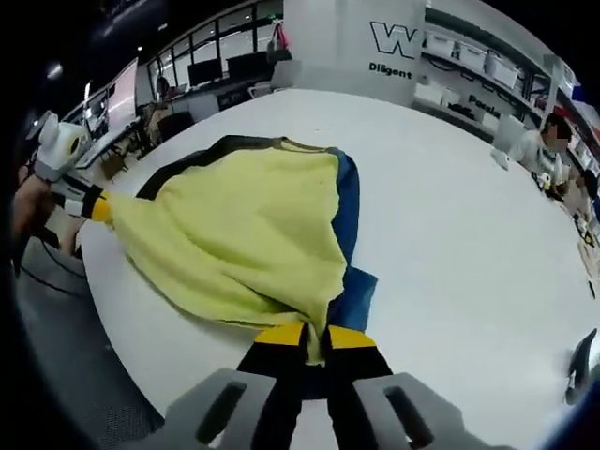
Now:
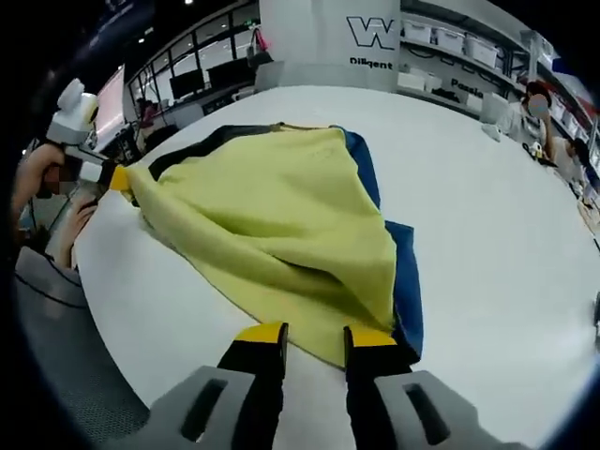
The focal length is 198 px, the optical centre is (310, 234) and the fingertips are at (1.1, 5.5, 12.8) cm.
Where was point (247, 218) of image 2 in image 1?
[225, 246]
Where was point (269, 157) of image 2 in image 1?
[264, 180]
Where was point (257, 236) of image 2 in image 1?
[233, 263]
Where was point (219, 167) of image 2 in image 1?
[216, 184]
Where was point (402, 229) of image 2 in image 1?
[366, 278]
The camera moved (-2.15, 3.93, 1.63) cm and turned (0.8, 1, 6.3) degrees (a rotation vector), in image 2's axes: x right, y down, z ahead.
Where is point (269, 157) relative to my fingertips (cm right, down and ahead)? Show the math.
In image 1: (264, 180)
Lens distortion: too large to triangulate
Estimated depth ~ 25.8 cm
Right of the camera ~ -5.7 cm
Down from the camera ~ -10.8 cm
Offset = (right, down, depth) - fingertips = (-5.7, -10.8, 25.8) - (1.1, 5.5, 12.8) = (-6.8, -16.3, 13.0) cm
Between the fingers? no
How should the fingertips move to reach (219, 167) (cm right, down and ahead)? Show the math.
In image 1: (216, 184)
Lens distortion: too large to triangulate
Estimated depth ~ 24.6 cm
Right of the camera ~ -12.8 cm
Down from the camera ~ -9.4 cm
Offset = (right, down, depth) - fingertips = (-12.8, -9.4, 24.6) - (1.1, 5.5, 12.8) = (-13.9, -14.9, 11.8) cm
Between the fingers? no
